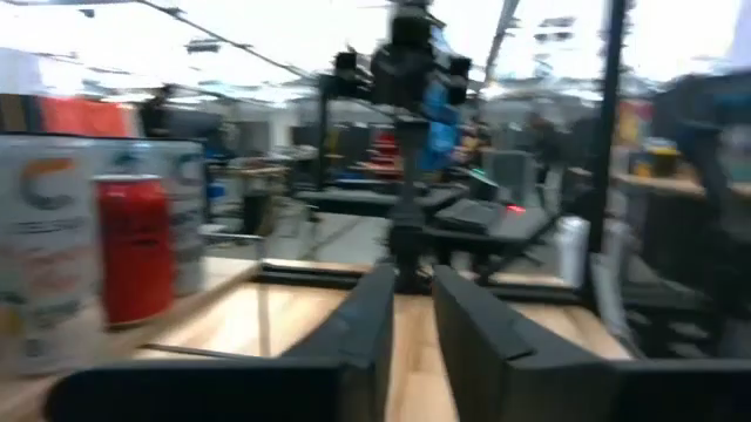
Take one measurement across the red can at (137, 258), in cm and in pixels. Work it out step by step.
True size ≈ 12.2 cm
Edge pixels: (132, 175), (141, 321)
Apparent size = √((141 − 132)² + (321 − 175)²) = 146 px
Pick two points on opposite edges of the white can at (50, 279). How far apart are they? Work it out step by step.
True size ≈ 15.3 cm
Edge pixels: (47, 137), (52, 372)
Apparent size = √((52 − 47)² + (372 − 137)²) = 235 px
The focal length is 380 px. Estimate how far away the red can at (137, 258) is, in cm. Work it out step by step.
Distance from the camera = focal length × true size ÷ apparent size = 380 × 12.2 ÷ 146 = 31.8 cm
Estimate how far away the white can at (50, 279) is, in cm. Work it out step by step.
Distance from the camera = focal length × true size ÷ apparent size = 380 × 15.3 ÷ 235 = 24.7 cm
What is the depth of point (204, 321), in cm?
64.7
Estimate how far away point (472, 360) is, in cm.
7.3
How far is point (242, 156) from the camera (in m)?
4.637
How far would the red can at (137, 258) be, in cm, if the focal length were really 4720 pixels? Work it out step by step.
Distance from the camera = focal length × true size ÷ apparent size = 4720 × 12.2 ÷ 146 = 394.4 cm
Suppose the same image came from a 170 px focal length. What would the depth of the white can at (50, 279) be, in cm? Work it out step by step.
Distance from the camera = focal length × true size ÷ apparent size = 170 × 15.3 ÷ 235 = 11.1 cm
